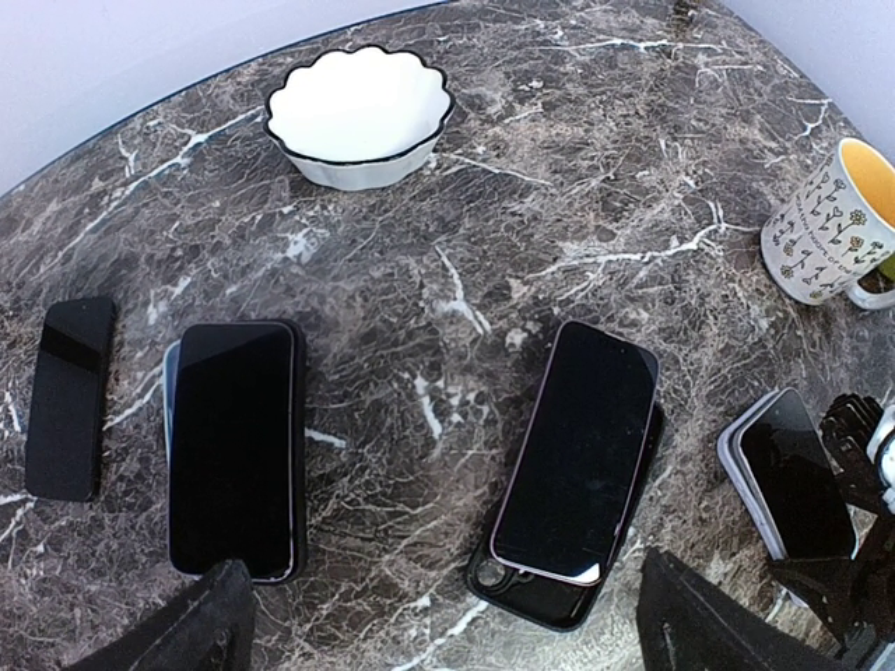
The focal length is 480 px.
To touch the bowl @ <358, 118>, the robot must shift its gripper 67 millimetres to the left, 104 millimetres up and 334 millimetres forward.
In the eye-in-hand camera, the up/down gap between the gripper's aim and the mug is 51 millimetres up.
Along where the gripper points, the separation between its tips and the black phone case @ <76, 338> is 191 millimetres.
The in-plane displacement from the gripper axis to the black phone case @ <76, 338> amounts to 263 millimetres to the left and 28 millimetres down.
